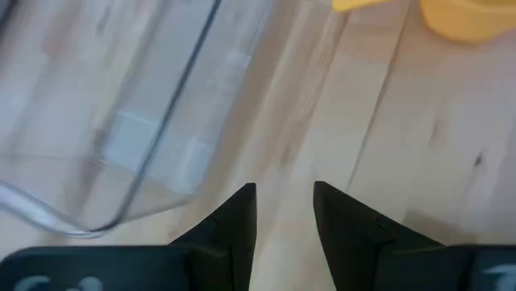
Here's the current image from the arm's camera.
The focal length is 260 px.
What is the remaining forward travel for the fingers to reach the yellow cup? 9.4 cm.
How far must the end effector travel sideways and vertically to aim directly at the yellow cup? Right: 12.8 cm / up: 7.6 cm.
